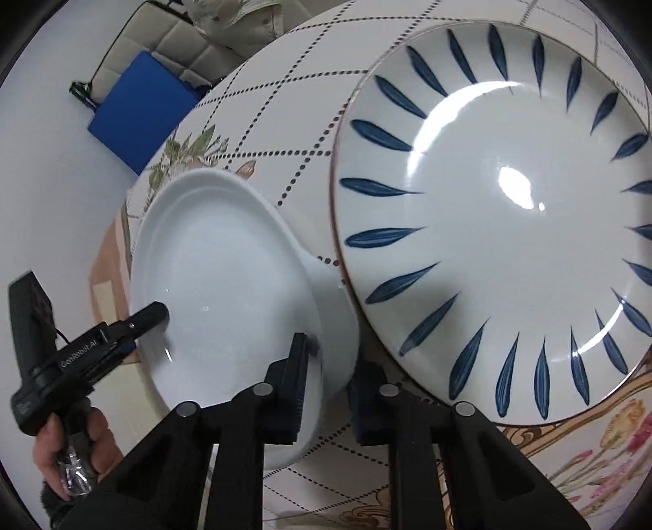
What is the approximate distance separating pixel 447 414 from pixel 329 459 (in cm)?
11.8

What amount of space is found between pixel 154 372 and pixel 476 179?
0.290 metres

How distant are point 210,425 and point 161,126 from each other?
73.8 cm

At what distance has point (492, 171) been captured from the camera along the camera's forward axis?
9.0 centimetres

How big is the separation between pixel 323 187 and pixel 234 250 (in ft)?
0.228

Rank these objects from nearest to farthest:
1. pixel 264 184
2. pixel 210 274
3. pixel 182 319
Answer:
pixel 264 184 → pixel 210 274 → pixel 182 319

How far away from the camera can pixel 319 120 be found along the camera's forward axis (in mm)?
125

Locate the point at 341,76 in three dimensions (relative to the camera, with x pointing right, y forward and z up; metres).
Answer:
(0.011, 0.116, 0.121)

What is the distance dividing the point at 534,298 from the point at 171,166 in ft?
0.960

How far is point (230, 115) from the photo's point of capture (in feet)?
0.510

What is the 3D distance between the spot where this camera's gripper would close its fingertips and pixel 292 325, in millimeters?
21

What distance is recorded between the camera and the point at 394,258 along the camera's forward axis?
10.4cm

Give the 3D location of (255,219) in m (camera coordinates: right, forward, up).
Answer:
(-0.040, 0.139, 0.033)

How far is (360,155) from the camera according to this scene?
96 millimetres

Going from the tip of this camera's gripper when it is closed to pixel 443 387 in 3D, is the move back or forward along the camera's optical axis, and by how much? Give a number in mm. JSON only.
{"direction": "back", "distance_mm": 43}

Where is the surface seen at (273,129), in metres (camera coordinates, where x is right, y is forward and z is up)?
(-0.032, 0.139, 0.094)

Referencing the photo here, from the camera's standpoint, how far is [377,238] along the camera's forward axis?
102mm

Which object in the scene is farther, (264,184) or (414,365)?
(264,184)

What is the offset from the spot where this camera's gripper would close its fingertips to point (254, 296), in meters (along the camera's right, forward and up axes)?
(-0.044, 0.021, 0.025)

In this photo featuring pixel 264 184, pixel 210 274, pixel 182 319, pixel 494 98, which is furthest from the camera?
pixel 182 319

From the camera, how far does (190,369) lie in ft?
0.621

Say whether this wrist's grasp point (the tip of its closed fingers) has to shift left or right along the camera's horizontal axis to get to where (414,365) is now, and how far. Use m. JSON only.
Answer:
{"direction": "right", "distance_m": 0.034}

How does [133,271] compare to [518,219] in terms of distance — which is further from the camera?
[133,271]

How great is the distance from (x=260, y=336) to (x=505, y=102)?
19.7 cm

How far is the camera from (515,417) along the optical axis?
0.070 meters

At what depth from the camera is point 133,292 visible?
18.3cm

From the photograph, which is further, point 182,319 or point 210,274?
point 182,319
